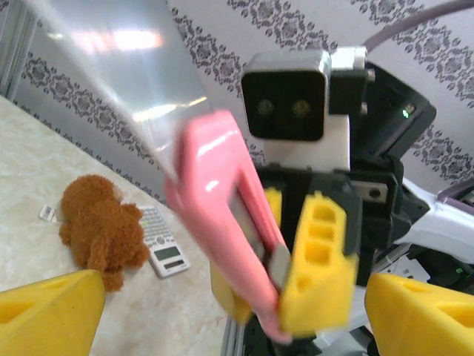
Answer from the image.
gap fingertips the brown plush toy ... 0.413 m
